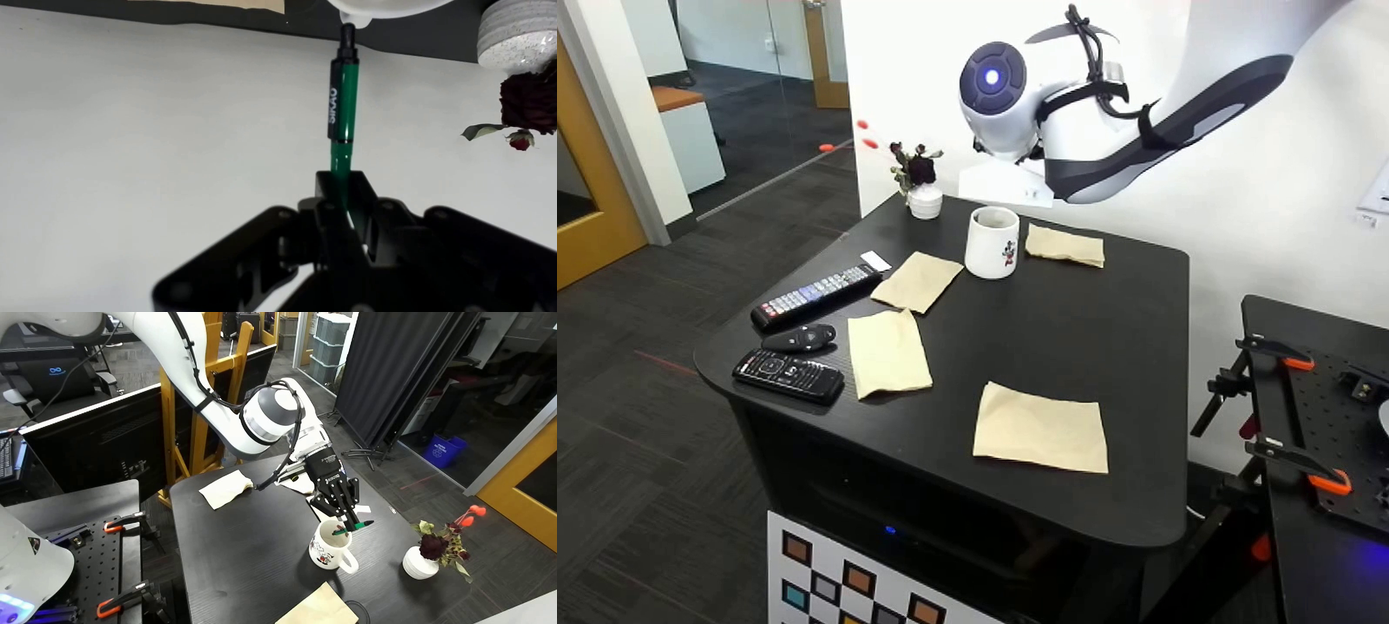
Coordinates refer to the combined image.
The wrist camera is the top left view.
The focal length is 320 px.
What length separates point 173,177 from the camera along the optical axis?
48.7 cm

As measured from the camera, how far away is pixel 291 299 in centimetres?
8.4

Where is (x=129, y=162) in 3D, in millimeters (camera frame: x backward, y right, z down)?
(-477, -227, 9)

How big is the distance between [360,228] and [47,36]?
51.5cm

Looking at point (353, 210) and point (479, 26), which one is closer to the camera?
point (353, 210)

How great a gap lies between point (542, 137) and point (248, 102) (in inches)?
20.14

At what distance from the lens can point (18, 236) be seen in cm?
46.6

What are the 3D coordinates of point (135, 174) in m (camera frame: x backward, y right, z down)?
(-0.480, -0.218, 0.028)

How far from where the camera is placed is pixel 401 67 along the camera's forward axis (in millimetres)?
508

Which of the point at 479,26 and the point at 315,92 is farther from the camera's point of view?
the point at 315,92

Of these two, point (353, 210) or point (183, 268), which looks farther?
point (353, 210)

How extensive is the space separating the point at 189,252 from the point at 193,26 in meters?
0.34

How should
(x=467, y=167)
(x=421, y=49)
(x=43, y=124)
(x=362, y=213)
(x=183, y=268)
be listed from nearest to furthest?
(x=183, y=268) < (x=362, y=213) < (x=421, y=49) < (x=43, y=124) < (x=467, y=167)

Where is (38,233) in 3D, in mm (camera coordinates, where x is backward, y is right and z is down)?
(-469, -357, 113)

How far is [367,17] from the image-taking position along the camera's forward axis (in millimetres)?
186

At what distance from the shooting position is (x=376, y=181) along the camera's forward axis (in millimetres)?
518

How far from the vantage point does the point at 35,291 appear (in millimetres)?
475

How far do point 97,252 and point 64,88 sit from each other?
0.25 metres

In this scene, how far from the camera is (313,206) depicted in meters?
0.13

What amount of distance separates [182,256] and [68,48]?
0.35m

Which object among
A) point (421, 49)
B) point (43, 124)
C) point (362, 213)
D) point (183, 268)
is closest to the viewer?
point (183, 268)

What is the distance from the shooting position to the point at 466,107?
0.53 metres

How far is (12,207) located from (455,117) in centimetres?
69.3
